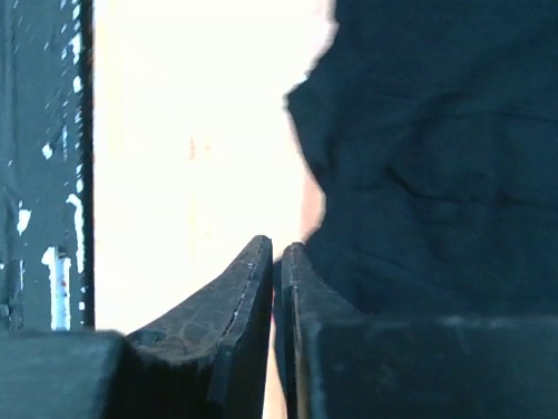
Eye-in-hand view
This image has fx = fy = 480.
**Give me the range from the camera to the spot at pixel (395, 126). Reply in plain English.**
It's 24.3 cm away.

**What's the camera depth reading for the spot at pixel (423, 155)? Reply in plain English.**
About 24.3 cm.

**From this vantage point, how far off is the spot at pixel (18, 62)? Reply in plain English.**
Roughly 28.2 cm from the viewpoint.

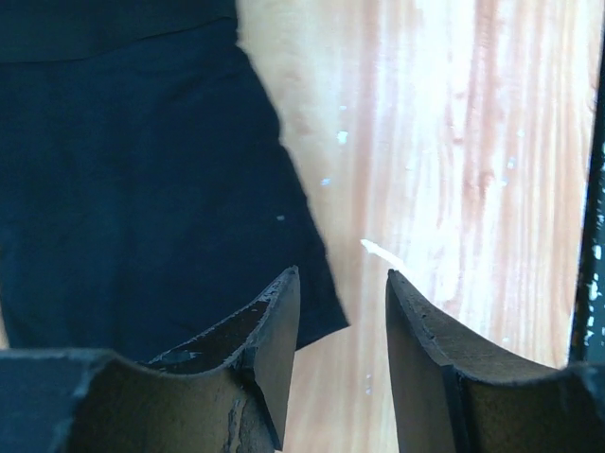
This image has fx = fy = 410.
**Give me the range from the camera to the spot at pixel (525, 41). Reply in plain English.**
It's 20.6 cm away.

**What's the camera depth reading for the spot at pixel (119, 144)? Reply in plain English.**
About 23.1 cm.

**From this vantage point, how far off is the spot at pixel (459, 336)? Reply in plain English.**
Roughly 8.6 cm from the viewpoint.

